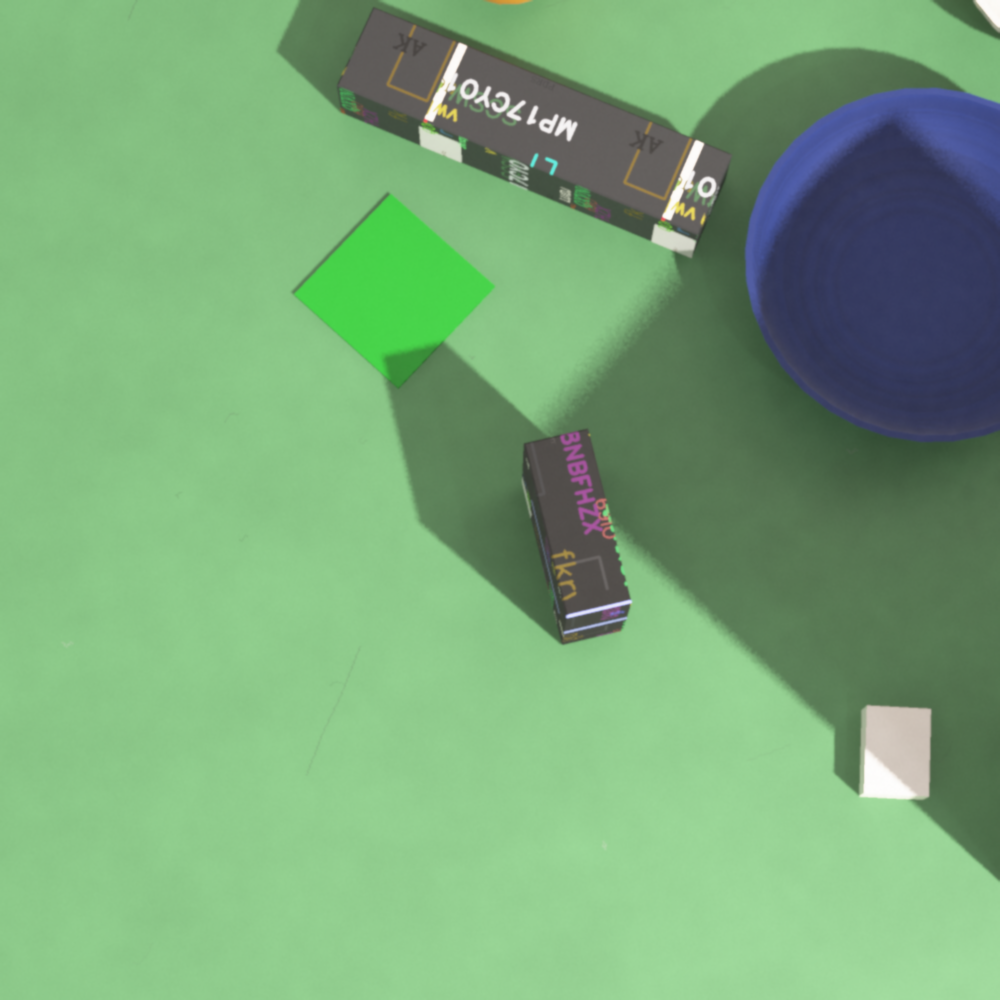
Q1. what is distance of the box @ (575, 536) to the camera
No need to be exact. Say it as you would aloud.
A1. Four feet.

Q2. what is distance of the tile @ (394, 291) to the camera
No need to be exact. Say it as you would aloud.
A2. Four feet.

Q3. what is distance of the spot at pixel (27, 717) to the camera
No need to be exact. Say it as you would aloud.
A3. Four feet.

